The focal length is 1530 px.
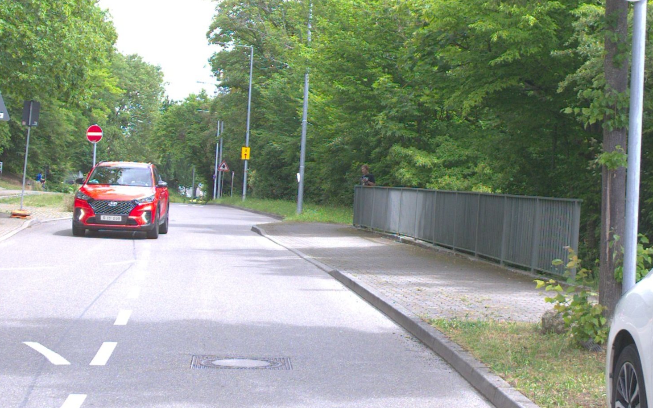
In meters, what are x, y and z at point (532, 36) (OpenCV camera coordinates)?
(2.85, -2.29, 21.15)

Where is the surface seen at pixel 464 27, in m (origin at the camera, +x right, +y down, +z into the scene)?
(2.00, -2.54, 22.26)

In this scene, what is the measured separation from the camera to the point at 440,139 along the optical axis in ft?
119

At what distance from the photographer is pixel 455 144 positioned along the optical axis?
35.4 meters

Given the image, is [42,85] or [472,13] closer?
[472,13]

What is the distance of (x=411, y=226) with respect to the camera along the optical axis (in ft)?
112

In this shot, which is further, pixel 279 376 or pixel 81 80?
pixel 81 80

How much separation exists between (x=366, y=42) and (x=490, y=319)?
2147 cm

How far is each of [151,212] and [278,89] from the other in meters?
45.3

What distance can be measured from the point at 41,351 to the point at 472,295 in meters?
6.74

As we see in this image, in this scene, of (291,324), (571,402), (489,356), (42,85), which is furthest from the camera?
(42,85)

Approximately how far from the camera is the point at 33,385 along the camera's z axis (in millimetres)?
10684

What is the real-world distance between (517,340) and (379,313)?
395 cm

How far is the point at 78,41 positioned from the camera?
112ft

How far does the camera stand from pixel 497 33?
21.3m

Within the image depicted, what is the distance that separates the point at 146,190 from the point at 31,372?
72.5 ft

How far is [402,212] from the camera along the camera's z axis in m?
35.4

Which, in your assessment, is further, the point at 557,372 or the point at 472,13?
the point at 472,13

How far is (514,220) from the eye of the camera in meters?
24.3

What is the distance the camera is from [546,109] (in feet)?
79.1

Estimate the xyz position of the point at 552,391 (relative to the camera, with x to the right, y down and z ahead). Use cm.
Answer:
(149, 123, 1010)

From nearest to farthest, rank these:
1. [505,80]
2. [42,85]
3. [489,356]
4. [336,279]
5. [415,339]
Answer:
1. [489,356]
2. [415,339]
3. [336,279]
4. [505,80]
5. [42,85]

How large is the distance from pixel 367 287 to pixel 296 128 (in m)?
54.2
